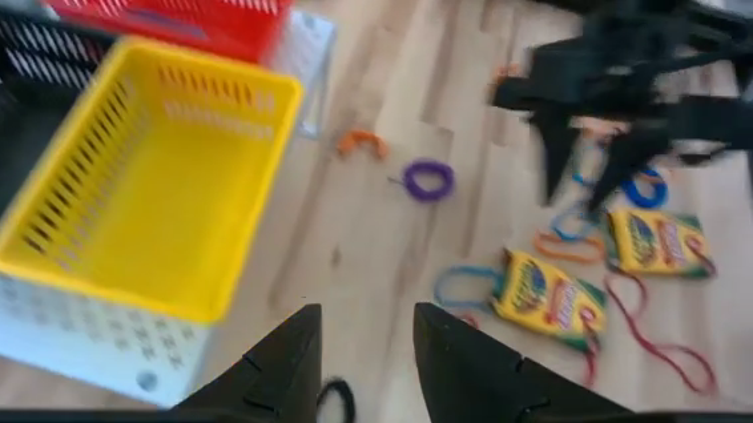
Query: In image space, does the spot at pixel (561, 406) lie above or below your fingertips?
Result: Below.
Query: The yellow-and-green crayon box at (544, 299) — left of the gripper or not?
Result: No.
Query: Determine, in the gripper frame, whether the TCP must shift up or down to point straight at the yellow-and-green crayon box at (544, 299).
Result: Down.
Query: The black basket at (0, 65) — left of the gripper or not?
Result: Yes.
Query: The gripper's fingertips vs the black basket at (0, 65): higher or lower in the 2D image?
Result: Lower.
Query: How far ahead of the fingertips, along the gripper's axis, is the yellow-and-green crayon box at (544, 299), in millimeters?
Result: 268 mm.
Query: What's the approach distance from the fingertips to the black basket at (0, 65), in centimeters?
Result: 21.2 cm.
